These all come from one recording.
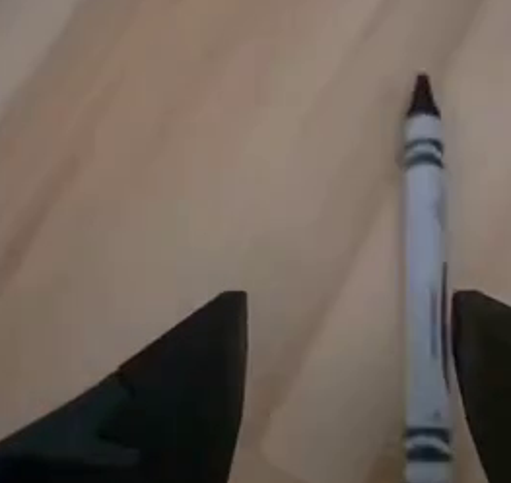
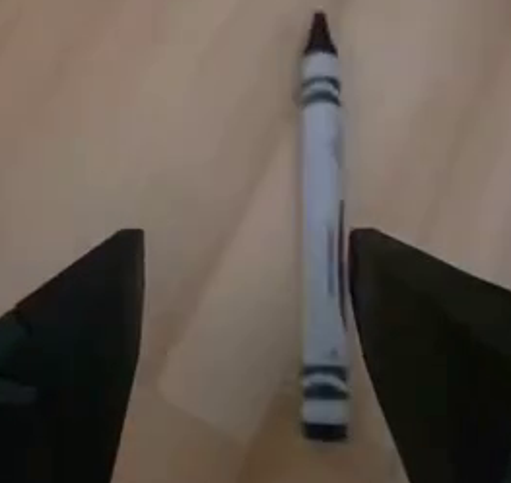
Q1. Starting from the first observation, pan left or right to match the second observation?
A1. right

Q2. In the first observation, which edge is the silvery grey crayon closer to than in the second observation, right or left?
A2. right

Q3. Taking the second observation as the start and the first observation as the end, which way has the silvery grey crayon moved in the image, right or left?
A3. right

